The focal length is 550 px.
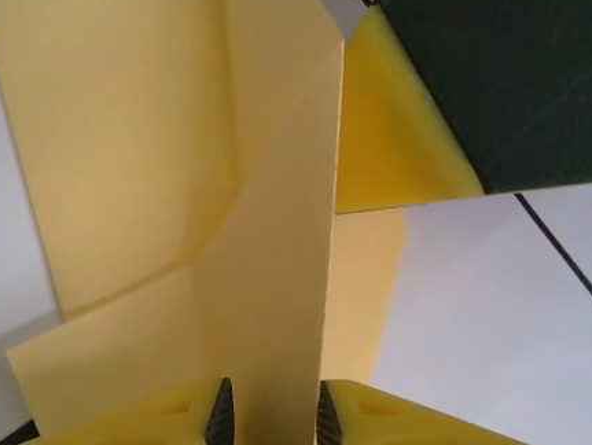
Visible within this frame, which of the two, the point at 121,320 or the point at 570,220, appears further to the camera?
the point at 570,220

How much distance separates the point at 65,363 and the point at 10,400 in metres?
0.011

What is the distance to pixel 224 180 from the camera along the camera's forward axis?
0.135 m

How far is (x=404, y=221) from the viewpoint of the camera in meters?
0.157

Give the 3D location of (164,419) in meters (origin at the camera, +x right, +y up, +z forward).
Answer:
(-0.018, -0.027, 0.076)

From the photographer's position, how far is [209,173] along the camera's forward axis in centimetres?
13.4

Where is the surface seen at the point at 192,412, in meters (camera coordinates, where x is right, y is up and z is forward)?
(-0.015, -0.027, 0.078)

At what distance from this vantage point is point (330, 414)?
0.080 meters

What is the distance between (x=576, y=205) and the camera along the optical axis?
199 mm

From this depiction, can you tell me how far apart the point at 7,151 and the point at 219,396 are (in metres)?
0.072

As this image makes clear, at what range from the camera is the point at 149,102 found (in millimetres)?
134

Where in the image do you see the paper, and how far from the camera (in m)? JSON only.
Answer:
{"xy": [133, 107], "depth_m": 0.131}

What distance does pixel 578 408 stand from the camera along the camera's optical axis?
0.528 ft

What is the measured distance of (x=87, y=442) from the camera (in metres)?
0.069

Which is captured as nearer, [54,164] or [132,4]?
[54,164]

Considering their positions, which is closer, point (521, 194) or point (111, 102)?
point (111, 102)
